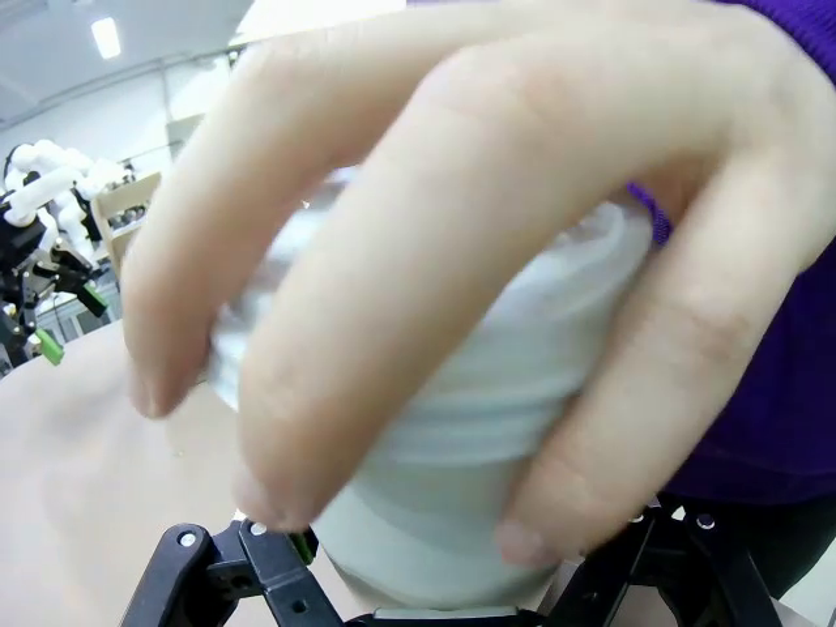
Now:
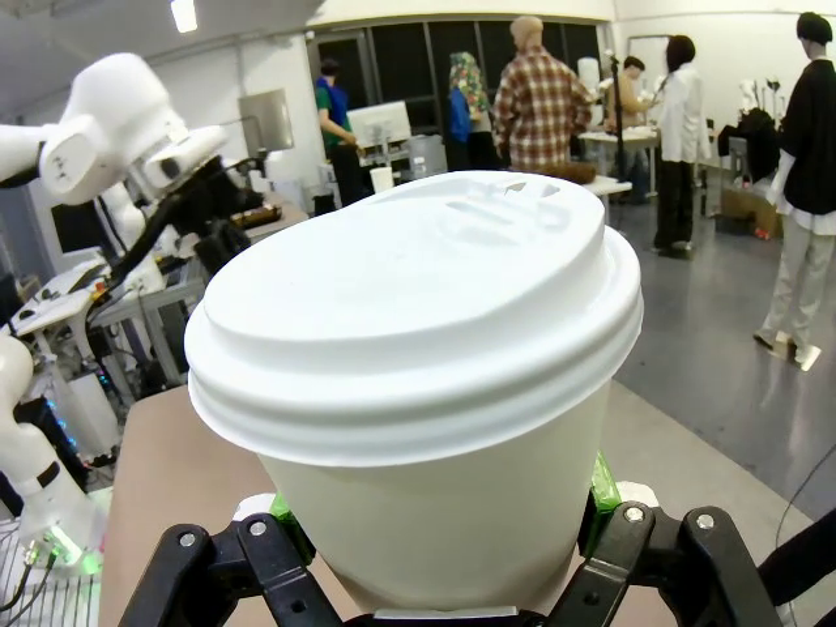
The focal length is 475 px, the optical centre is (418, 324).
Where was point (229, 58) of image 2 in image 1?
[154, 83]
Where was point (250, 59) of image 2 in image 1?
[174, 83]
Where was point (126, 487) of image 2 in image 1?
out of view
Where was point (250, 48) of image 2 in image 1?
[174, 72]
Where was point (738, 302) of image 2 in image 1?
hidden
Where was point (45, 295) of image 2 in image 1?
out of view
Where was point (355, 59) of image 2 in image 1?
hidden
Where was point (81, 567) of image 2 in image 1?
out of view
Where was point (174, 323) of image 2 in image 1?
hidden
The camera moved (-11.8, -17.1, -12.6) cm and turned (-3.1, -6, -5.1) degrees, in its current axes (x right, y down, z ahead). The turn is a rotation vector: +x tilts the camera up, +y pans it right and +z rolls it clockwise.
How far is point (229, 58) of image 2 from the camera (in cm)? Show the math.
Match in image 1: (154, 83)
Lens distortion: too large to triangulate
Depth ≈ 493.8 cm
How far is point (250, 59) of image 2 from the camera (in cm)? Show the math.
Match in image 1: (174, 83)
Lens distortion: too large to triangulate
Depth ≈ 505.2 cm
